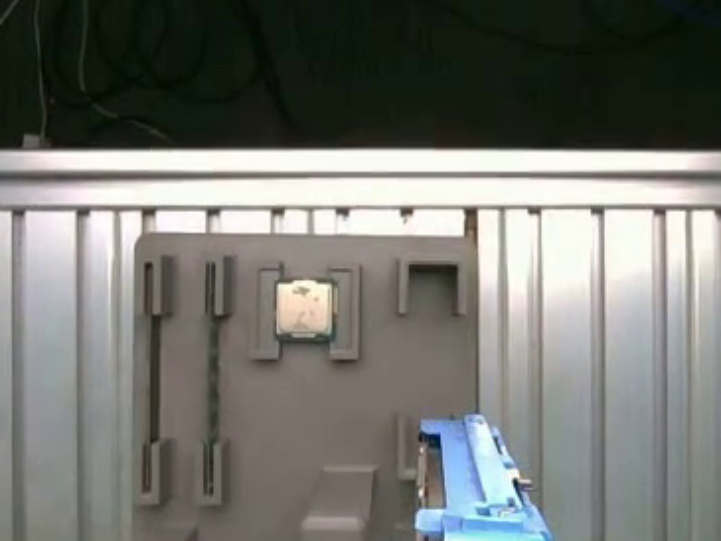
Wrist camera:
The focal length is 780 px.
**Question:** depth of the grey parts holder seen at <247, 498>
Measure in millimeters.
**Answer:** The grey parts holder seen at <247, 498> lies at roughly 477 mm from the camera.

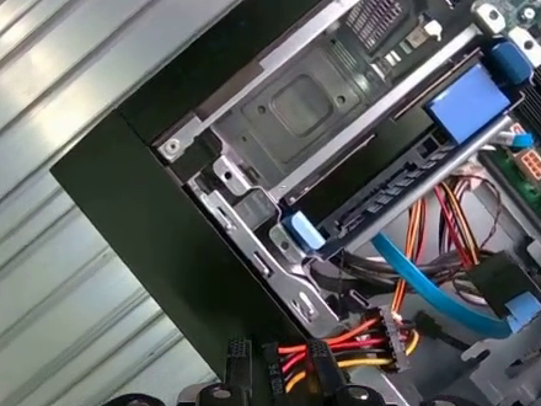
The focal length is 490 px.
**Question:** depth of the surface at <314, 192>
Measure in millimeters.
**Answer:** The surface at <314, 192> lies at roughly 202 mm from the camera.

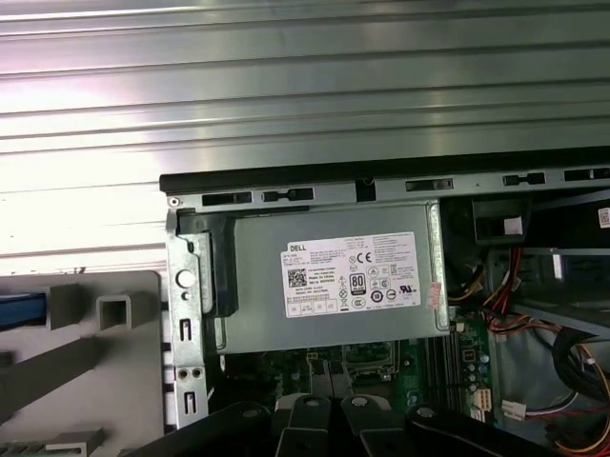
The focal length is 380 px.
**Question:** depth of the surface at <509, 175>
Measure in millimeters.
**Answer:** The surface at <509, 175> lies at roughly 210 mm from the camera.

